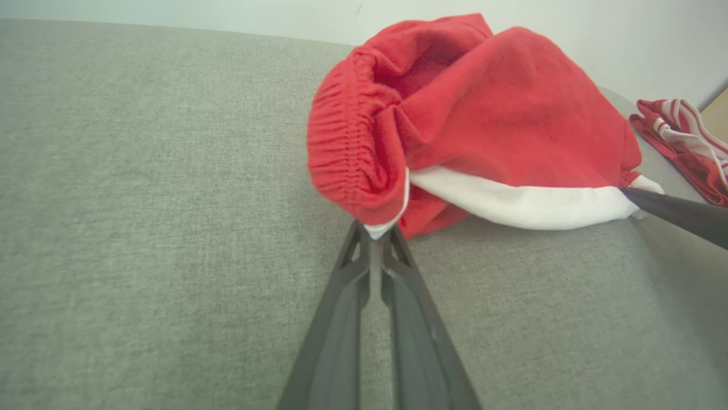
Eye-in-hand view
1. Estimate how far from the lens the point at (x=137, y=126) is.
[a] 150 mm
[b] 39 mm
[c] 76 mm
a
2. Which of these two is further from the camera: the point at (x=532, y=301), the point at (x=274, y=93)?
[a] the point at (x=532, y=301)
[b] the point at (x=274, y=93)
b
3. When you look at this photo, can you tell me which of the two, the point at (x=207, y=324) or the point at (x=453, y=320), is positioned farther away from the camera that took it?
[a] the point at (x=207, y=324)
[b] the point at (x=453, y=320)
b
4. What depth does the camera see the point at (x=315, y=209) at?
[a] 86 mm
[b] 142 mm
b
